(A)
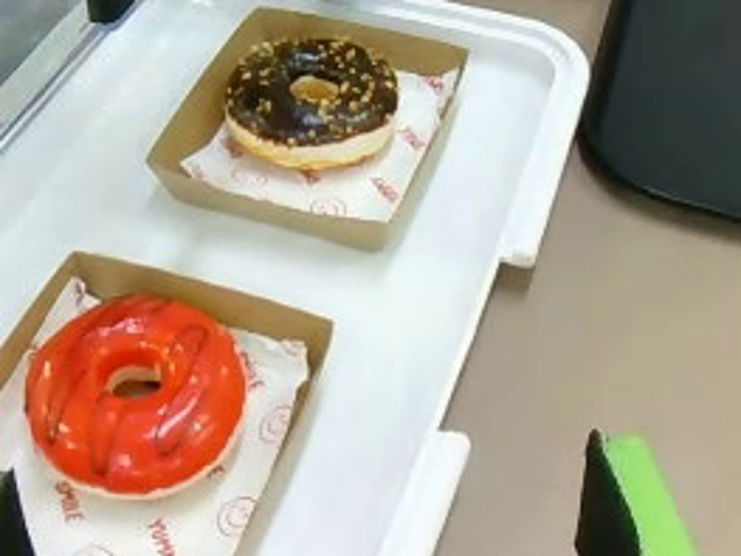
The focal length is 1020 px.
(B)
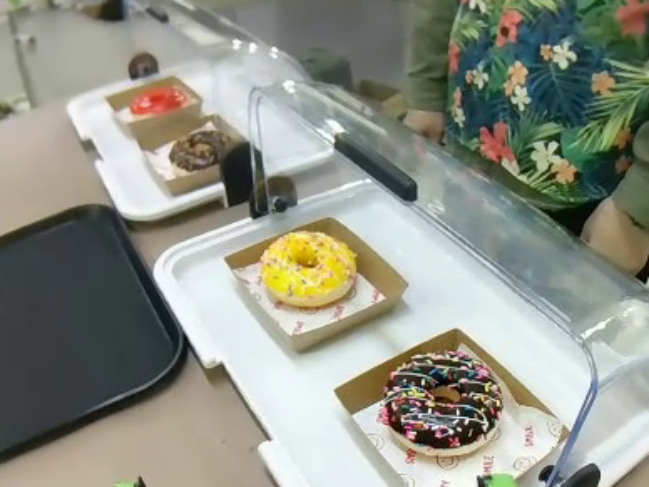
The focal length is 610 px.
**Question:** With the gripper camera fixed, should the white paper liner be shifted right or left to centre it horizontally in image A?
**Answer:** right

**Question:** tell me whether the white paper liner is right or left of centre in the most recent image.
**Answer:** right

